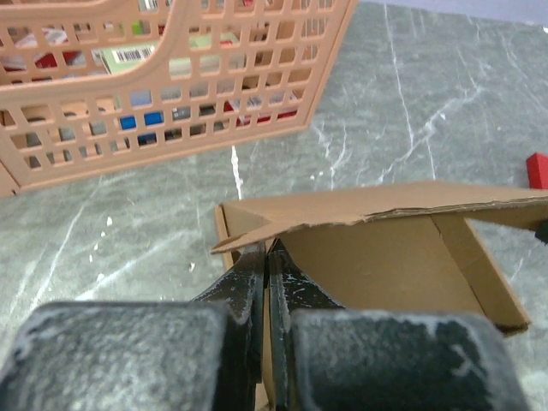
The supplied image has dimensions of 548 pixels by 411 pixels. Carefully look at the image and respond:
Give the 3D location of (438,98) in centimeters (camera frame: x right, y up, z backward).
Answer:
(20.9, 13.7, -41.9)

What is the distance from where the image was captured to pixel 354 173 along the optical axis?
1.058ft

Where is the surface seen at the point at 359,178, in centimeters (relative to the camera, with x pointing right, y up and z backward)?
(8.2, 2.8, -32.1)

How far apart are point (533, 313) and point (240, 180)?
27.1 centimetres

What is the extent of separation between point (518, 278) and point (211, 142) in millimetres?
298

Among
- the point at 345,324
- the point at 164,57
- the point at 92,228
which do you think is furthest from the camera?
the point at 92,228

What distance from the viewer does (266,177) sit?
29.9cm

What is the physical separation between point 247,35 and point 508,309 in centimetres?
28.3

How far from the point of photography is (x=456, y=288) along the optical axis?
0.279 m

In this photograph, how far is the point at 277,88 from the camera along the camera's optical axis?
0.902 feet

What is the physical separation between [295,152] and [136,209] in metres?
0.152

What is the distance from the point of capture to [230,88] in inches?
10.20

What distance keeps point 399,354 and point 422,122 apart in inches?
16.00

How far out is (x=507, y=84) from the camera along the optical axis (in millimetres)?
473

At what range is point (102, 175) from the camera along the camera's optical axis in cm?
26.8

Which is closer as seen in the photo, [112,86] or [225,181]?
[112,86]

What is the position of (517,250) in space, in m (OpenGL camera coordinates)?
(0.230, -0.040, -0.311)

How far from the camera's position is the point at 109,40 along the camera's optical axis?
262 millimetres

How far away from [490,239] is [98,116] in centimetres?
34.5

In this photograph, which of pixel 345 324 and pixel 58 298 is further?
pixel 58 298

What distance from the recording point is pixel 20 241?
0.749ft

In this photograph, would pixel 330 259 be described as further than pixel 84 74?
No

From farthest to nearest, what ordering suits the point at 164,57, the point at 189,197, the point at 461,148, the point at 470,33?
the point at 470,33 > the point at 461,148 > the point at 189,197 > the point at 164,57
